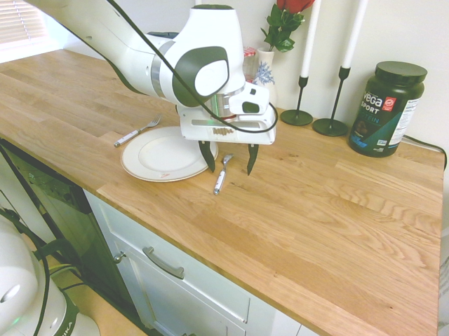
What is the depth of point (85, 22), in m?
0.35
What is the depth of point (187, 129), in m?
0.58
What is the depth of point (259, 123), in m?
0.52
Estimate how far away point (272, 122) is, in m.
0.52
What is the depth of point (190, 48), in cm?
37.6
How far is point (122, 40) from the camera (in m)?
0.41
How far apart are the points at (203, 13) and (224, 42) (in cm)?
5.0
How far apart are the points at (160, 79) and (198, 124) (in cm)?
17.9
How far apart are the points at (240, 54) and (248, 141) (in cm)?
17.4
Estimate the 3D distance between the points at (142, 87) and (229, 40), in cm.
15.5
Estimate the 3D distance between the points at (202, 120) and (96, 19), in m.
0.25
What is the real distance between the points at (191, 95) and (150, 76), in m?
0.07
